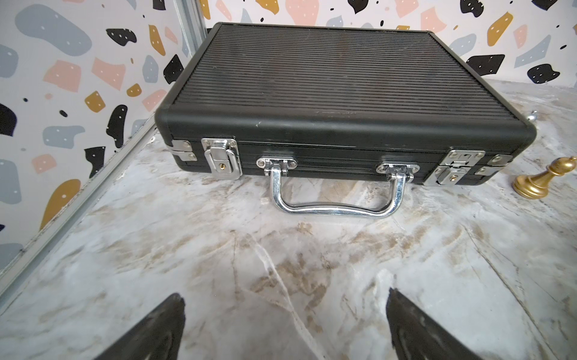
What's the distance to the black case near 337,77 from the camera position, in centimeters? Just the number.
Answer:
19.2
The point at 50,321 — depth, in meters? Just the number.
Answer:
0.132
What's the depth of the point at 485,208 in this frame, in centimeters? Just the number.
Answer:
18.9
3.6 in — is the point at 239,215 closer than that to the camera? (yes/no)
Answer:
no
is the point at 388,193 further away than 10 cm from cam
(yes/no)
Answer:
yes
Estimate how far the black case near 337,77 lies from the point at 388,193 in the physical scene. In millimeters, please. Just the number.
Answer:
114
